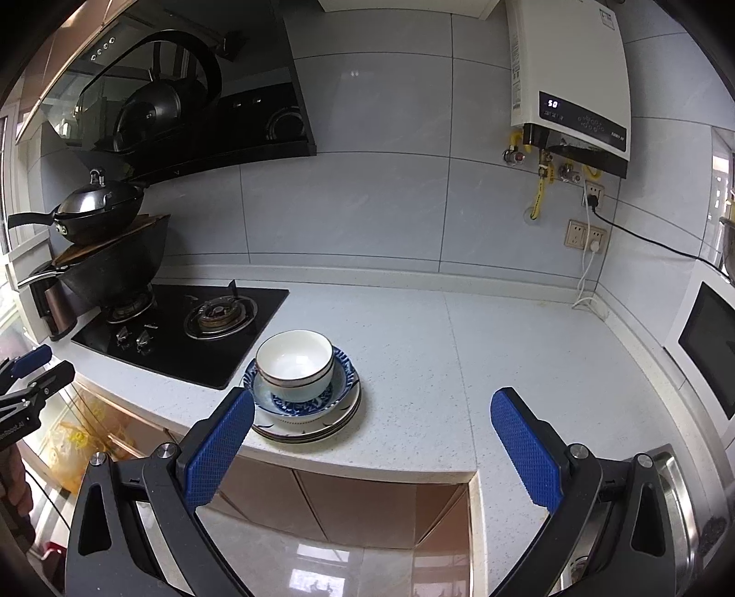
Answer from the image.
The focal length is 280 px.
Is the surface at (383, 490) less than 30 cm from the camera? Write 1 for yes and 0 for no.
0
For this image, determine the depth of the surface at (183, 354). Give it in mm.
Maybe 527 mm.
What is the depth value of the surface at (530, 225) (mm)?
It's about 695 mm away.
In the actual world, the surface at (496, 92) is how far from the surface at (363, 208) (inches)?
19.9 in or so.
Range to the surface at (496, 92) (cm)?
The surface at (496, 92) sits about 51.8 cm away.
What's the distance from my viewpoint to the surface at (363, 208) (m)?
I'd estimate 0.735 m.
